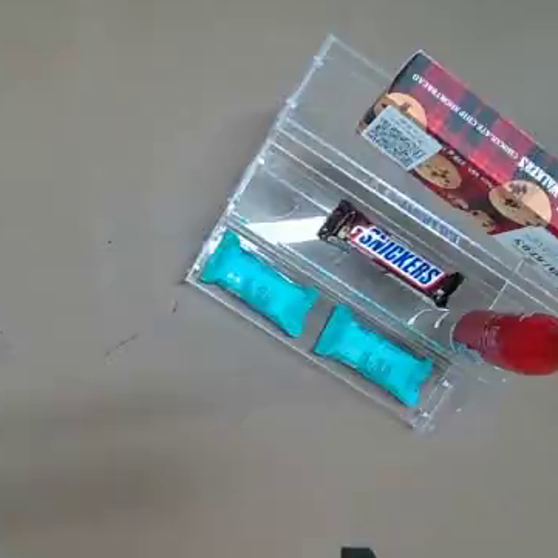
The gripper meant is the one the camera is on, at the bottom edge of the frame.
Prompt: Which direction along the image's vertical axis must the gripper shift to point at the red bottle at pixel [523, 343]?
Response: up

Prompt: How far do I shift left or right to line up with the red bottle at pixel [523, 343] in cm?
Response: right: 25.7 centimetres

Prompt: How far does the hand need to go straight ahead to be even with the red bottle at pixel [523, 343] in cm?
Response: 31.6 centimetres

